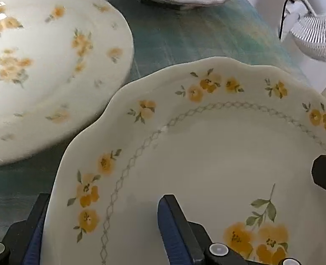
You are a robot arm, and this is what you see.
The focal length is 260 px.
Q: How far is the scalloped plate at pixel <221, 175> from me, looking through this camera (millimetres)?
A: It's roughly 141 mm from the lens.
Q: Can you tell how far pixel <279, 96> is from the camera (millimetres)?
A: About 160 mm.
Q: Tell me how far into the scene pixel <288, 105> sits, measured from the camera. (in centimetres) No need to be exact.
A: It's roughly 16 cm from the lens.
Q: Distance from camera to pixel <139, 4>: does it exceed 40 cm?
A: no
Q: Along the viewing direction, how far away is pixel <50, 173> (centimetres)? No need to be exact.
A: Roughly 15 cm.
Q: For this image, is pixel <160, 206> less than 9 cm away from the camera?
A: no
